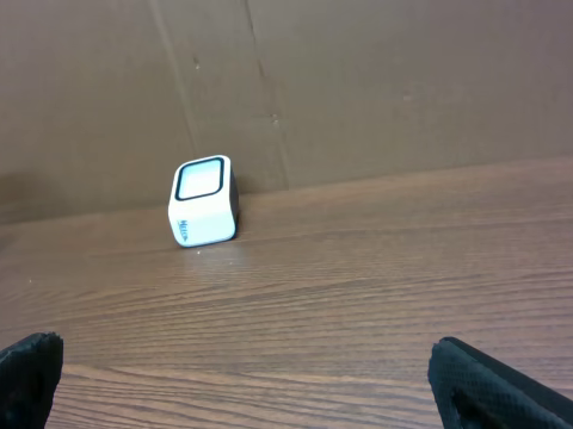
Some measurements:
Guess how far pixel (503,305) is from the lens. -> 33.6 centimetres
distance pixel (257,82) and pixel (395,24) -> 20.2 centimetres
Along the camera's depth axis, how much farther is pixel (257,82) than pixel (294,315)? -> 20.6 centimetres
